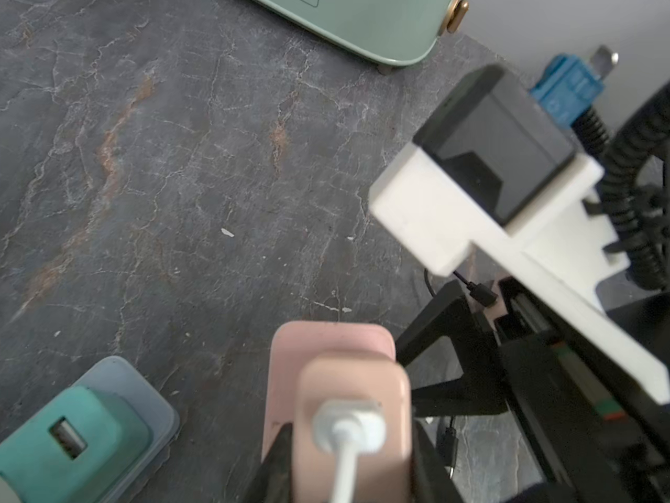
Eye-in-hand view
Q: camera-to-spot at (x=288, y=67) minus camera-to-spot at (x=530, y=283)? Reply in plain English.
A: The spot at (x=288, y=67) is farther by 8.4 inches.
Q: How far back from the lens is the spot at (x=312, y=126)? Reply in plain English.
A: Roughly 11.1 inches from the viewpoint.
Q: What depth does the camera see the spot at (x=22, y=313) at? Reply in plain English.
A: That's 7.5 inches.
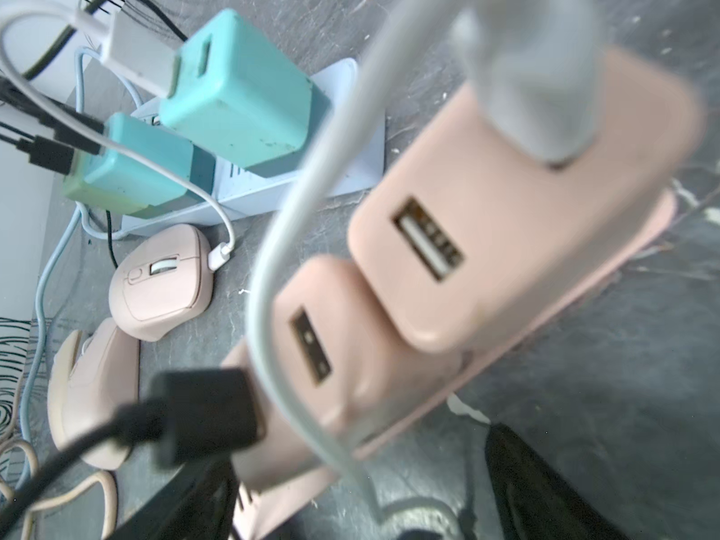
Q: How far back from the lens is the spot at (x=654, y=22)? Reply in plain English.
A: Roughly 3.4 inches from the viewpoint.
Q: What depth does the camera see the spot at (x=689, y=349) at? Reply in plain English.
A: That's 2.9 inches.
